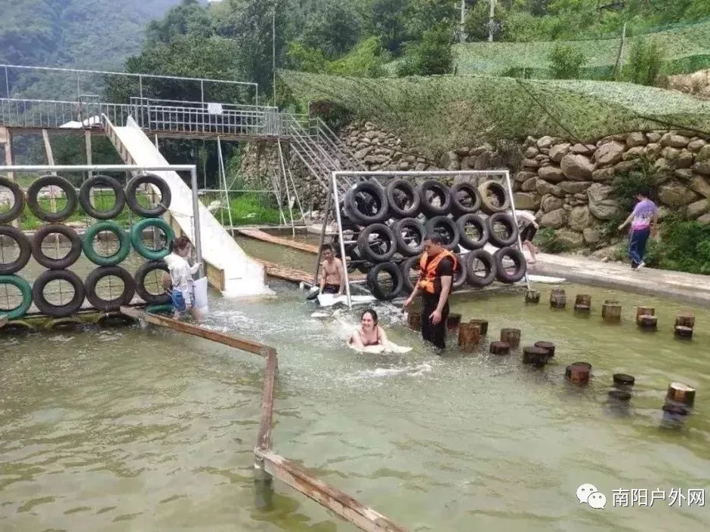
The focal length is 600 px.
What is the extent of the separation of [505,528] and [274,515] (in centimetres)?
148

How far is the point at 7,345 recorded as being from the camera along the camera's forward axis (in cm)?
740

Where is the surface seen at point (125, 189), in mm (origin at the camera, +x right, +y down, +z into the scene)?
(-3207, -1074, 8324)

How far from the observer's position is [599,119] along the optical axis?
42.5ft

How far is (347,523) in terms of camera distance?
3.87m

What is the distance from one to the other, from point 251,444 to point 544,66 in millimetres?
16462

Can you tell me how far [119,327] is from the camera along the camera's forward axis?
27.3ft

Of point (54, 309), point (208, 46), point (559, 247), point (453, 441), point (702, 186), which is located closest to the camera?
point (453, 441)

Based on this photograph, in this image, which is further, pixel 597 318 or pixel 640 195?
pixel 640 195

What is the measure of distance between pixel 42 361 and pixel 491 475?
17.1 feet

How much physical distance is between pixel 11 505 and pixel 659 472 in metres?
4.58

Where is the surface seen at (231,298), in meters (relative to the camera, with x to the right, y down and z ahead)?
(-2.09, 0.55, 10.12)

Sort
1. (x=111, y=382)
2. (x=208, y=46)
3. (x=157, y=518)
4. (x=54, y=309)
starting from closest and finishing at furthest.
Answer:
(x=157, y=518)
(x=111, y=382)
(x=54, y=309)
(x=208, y=46)

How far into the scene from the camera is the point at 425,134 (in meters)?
17.6

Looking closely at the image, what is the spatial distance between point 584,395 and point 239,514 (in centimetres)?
364

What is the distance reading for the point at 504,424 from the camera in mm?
5279

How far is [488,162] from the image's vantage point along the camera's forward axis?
15876 millimetres

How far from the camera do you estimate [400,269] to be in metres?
9.56

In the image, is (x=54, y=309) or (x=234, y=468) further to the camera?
(x=54, y=309)

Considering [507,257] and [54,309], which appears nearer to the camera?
[54,309]

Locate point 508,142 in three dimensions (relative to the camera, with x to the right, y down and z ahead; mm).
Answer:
(3885, -3135, 15313)

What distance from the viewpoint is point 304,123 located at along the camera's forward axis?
2324cm

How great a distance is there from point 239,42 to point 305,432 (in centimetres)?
3207
